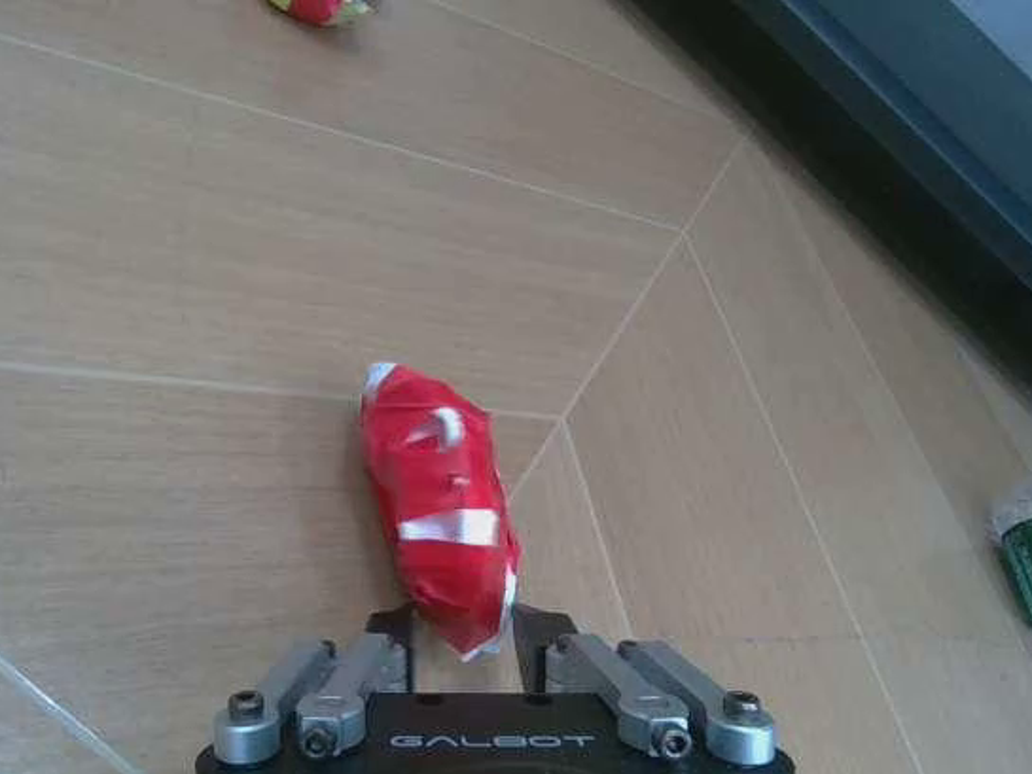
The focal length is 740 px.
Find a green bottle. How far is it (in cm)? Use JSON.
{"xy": [1023, 559], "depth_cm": 40.6}
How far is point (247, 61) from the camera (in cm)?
31.8
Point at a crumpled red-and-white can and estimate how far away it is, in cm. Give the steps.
Pixel: (440, 492)
Edges: (383, 519), (505, 492)
Size in pixels = √((505 - 383)² + (519 - 492)²) = 125 px
Actual size ≈ 3.7 cm
Distance = focal length × actual size / size in pixels = 740 × 3.7 / 125 = 21.9 cm
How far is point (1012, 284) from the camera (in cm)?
67.2
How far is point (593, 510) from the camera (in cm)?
29.0
